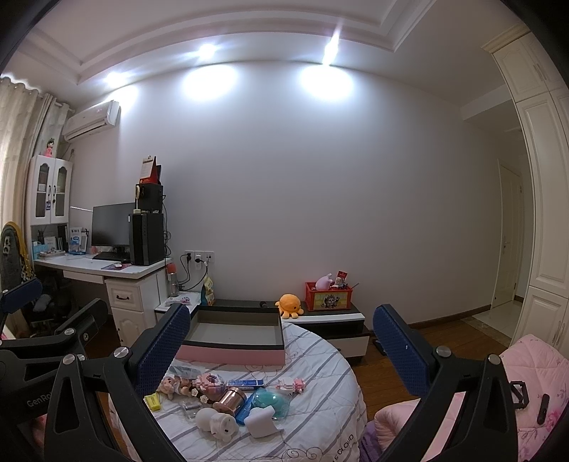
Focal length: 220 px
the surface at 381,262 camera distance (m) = 1.75
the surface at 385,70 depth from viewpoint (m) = 1.47
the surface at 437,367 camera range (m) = 0.06
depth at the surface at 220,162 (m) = 1.61
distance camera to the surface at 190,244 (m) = 1.65
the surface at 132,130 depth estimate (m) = 1.53
